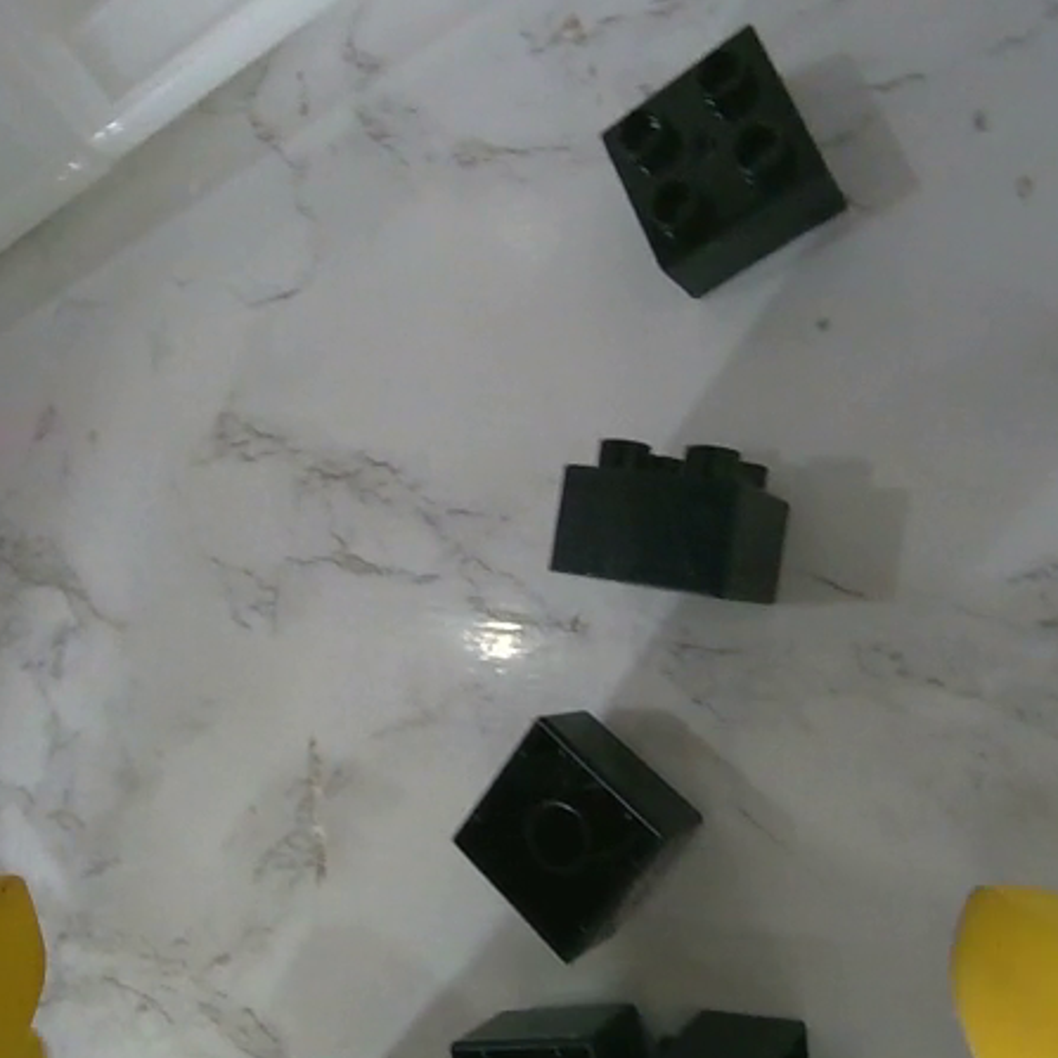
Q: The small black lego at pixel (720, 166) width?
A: 3.1 cm.
